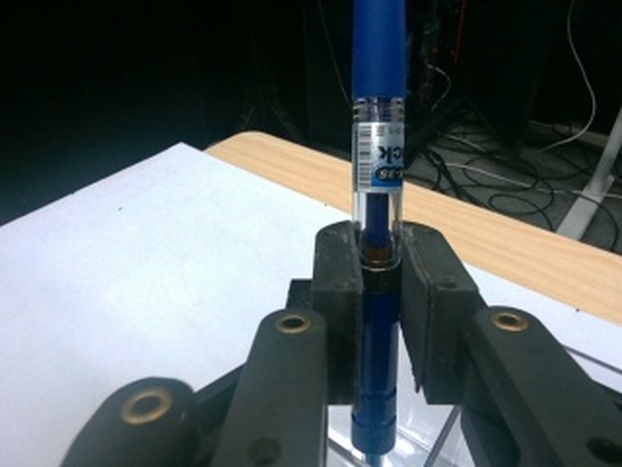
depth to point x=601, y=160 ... 131 cm.
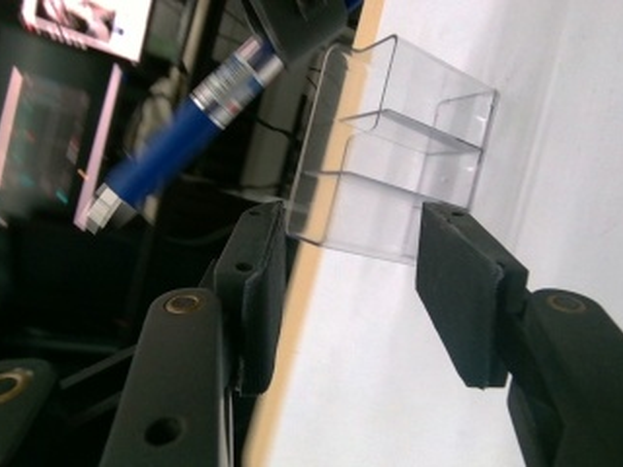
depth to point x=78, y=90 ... 142 cm.
